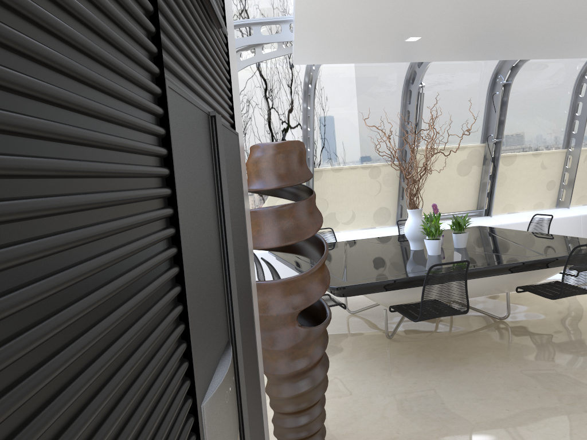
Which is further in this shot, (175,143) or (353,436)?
(353,436)

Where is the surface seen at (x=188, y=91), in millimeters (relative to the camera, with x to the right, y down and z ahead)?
(-216, -264, 1043)

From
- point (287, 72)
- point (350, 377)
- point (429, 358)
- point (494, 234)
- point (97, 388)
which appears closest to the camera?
point (97, 388)

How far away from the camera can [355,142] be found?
760 cm

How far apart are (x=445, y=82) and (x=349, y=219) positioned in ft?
8.22

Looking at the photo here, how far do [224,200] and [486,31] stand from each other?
463cm

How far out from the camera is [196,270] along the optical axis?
930 millimetres

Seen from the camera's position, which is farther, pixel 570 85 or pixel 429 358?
pixel 570 85

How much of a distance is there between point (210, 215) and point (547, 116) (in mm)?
8605

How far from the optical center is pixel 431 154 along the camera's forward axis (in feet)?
16.5

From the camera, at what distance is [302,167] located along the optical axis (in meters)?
2.76

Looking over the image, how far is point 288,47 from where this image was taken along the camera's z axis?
579 centimetres

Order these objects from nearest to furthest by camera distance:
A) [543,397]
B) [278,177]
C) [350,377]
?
[278,177]
[543,397]
[350,377]

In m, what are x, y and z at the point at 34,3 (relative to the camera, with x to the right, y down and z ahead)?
(-0.20, -0.17, 0.40)

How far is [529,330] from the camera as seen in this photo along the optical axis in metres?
4.85

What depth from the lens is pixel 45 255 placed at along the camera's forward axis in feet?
1.27

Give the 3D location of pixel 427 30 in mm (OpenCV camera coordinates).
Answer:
(1260, -1782, 4766)

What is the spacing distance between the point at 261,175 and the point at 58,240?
2327 millimetres

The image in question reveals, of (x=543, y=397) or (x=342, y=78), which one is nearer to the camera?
(x=543, y=397)

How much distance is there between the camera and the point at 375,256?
515 centimetres

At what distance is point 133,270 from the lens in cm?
59

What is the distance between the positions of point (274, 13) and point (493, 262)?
3.14 m

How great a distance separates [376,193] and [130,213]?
747cm
